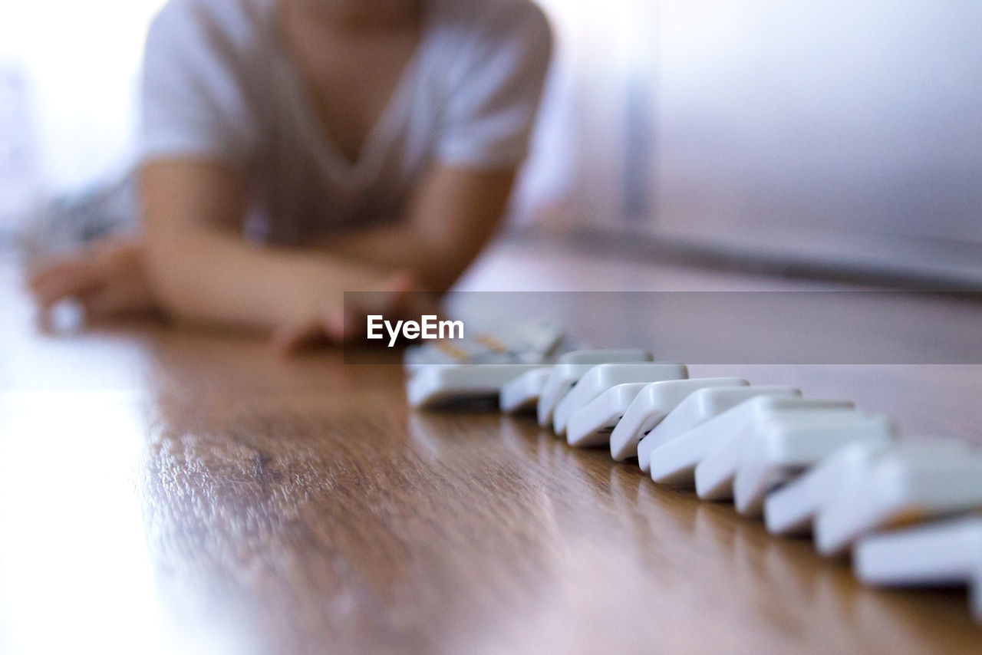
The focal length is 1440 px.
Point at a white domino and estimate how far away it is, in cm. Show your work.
Pixel: (725, 431)
Edge pixels: (650, 466), (847, 402)
Apparent size = √((847 − 650)² + (466 − 402)²) = 207 px
Actual size ≈ 4.2 cm
Depth = focal length × actual size ÷ apparent size = 1440 × 4.2 ÷ 207 = 29.2 cm
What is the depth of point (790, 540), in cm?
28.5
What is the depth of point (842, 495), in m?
0.268
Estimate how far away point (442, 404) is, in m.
0.379
